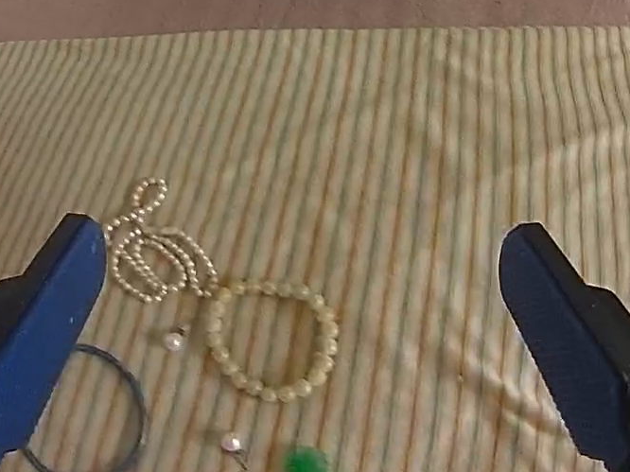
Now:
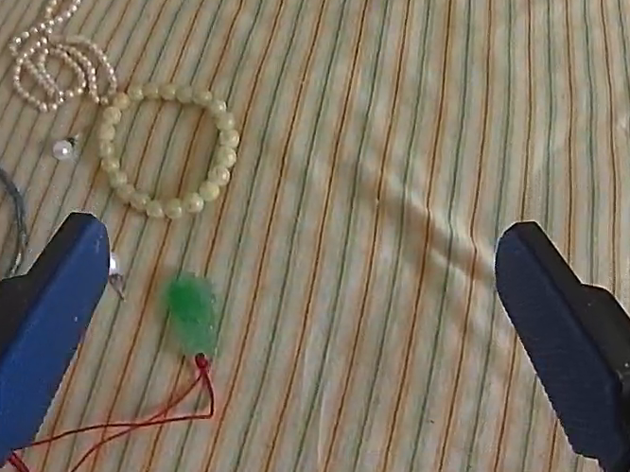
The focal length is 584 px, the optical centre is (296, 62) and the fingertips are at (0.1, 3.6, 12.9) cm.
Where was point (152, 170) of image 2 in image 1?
[261, 359]
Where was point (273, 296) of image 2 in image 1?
[377, 459]
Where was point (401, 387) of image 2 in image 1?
out of view
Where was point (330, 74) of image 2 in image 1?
[413, 265]
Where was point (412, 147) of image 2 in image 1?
[486, 326]
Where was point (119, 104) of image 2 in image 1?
[222, 298]
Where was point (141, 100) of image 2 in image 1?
[242, 294]
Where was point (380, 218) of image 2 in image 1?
[463, 389]
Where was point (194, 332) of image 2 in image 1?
out of view
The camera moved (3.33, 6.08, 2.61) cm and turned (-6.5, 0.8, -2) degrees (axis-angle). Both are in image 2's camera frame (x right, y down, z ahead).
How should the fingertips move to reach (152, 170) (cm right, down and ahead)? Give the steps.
In image 1: (261, 359)
Lens distortion: too large to triangulate
Depth ~ 22.0 cm
Right of the camera ~ -5.6 cm
Down from the camera ~ 4.2 cm
Offset = (right, down, depth) - fingertips = (-5.6, 4.2, 22.0) - (0.1, 3.6, 12.9) = (-5.7, 0.6, 9.1) cm
Would closing now pinch that exact spot? no
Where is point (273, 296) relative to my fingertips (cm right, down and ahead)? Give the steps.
In image 1: (377, 459)
Lens distortion: too large to triangulate
Depth ~ 19.0 cm
Right of the camera ~ -0.8 cm
Down from the camera ~ 8.1 cm
Offset = (right, down, depth) - fingertips = (-0.8, 8.1, 19.0) - (0.1, 3.6, 12.9) = (-0.9, 4.5, 6.1) cm
Would closing now pinch that exact spot? no
